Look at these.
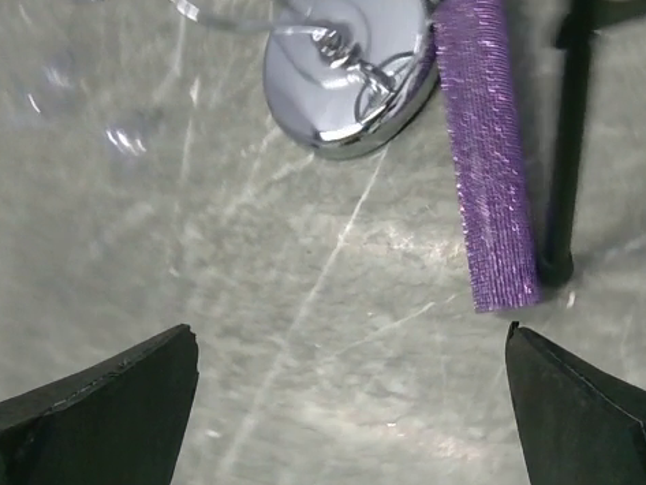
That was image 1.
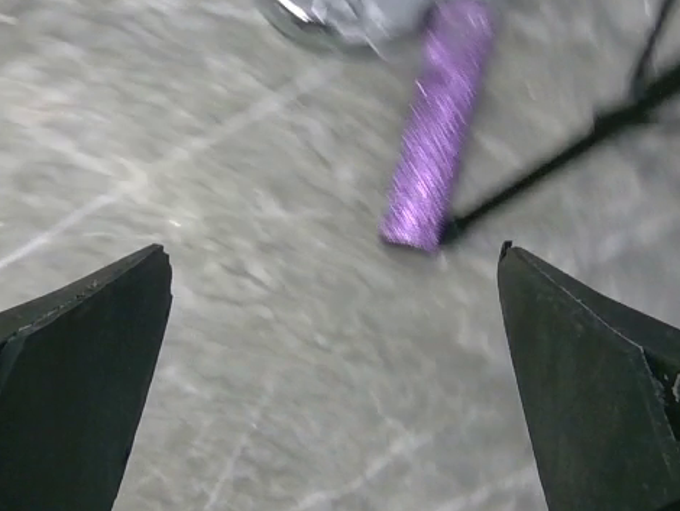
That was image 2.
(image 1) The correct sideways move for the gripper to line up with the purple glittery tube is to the right.
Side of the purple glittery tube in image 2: right.
